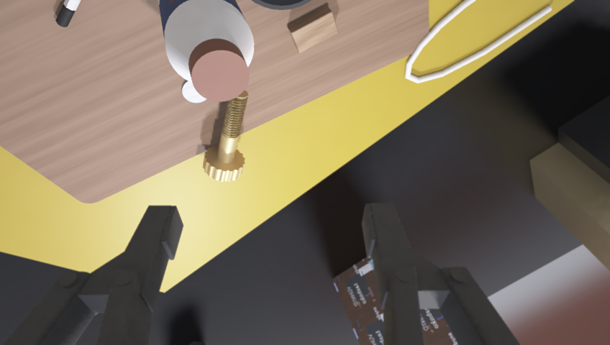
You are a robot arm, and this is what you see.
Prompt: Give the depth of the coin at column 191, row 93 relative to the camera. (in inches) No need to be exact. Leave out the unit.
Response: 12

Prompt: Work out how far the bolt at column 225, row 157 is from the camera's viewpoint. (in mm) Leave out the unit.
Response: 333

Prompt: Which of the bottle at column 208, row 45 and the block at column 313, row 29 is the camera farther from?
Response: block

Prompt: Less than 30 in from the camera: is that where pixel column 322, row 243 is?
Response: No.

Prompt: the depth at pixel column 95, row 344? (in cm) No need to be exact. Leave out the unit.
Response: 197

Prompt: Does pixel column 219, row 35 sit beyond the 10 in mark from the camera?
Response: No.

